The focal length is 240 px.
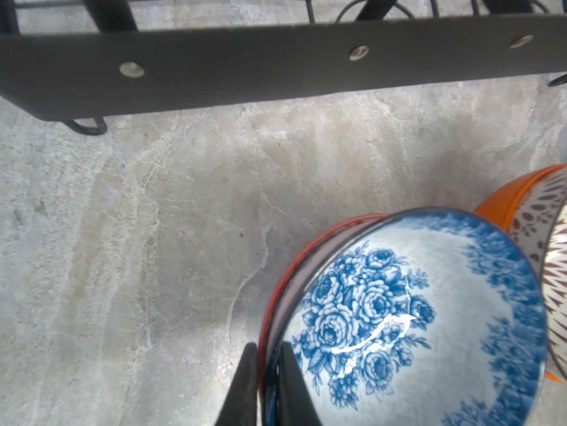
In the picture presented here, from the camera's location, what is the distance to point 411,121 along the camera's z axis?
18.9cm

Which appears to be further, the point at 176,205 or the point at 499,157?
the point at 499,157

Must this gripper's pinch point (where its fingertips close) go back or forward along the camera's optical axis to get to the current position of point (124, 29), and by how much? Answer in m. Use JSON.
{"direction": "back", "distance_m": 0.019}

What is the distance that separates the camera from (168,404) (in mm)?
133

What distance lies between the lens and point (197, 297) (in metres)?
0.141

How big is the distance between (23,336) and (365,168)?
225 mm

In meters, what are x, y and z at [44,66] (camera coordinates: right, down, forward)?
(-0.082, -0.047, 0.076)

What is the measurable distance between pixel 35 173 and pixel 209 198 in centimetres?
9.4

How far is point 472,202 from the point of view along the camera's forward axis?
0.200 metres

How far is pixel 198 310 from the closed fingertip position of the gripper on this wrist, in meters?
0.065

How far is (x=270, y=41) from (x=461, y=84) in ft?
0.621

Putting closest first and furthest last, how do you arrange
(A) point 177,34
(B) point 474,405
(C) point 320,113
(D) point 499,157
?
(A) point 177,34 < (B) point 474,405 < (C) point 320,113 < (D) point 499,157

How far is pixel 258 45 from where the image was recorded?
0.299 ft

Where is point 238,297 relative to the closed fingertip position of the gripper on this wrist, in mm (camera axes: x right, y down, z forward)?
(-21, -3, 55)

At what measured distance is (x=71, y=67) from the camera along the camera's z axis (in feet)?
0.261

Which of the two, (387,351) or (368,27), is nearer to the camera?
(368,27)

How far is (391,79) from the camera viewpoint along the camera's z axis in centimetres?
14.4

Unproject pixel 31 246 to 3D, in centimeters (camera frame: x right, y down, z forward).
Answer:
(-13.7, 1.7, 11.9)

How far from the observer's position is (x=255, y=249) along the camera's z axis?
0.498ft

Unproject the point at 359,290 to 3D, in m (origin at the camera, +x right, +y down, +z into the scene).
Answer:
(0.039, 0.038, 0.126)

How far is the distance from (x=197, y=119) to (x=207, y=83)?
4.4cm

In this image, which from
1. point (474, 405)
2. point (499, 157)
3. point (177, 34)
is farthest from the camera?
point (499, 157)

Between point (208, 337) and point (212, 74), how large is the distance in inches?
5.25

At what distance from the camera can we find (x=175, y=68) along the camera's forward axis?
93mm

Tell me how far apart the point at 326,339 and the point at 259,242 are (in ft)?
0.210

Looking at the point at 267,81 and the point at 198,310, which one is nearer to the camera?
the point at 267,81

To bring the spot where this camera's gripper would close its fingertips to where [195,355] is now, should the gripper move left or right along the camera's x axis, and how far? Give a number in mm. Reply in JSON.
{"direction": "left", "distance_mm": 46}
